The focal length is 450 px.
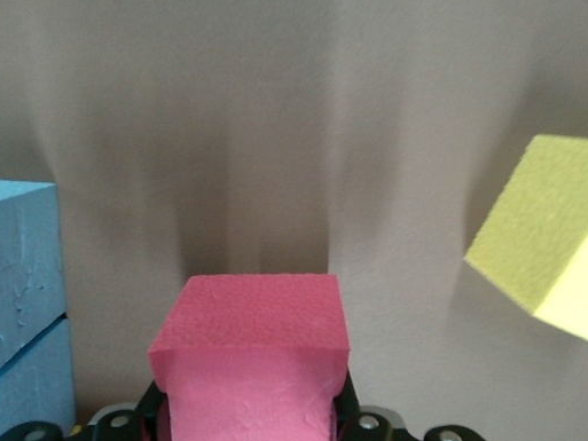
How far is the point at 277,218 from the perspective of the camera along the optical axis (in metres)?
0.20

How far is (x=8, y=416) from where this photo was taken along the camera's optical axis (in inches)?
6.41

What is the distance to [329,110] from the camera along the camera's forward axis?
185 mm

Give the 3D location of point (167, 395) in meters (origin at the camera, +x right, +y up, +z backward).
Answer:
(-0.038, -0.053, -0.132)

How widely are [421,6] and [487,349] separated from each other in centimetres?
15.6

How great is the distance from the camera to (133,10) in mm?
175

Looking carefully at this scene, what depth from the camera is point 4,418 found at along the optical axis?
6.32 inches

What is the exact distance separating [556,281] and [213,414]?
114mm

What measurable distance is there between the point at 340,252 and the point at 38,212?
12.9cm

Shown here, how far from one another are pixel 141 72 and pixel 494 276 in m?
0.16

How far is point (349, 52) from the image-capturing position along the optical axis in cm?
18.0

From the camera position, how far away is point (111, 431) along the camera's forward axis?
0.11m

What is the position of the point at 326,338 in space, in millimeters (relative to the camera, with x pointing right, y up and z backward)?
(9, -35, -132)

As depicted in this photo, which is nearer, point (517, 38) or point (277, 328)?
point (277, 328)

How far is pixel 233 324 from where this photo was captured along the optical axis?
0.460 feet

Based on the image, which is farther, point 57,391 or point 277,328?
point 57,391

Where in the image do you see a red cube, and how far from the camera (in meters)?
(248, 392), 0.130 meters

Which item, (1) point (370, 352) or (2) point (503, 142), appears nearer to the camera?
(2) point (503, 142)
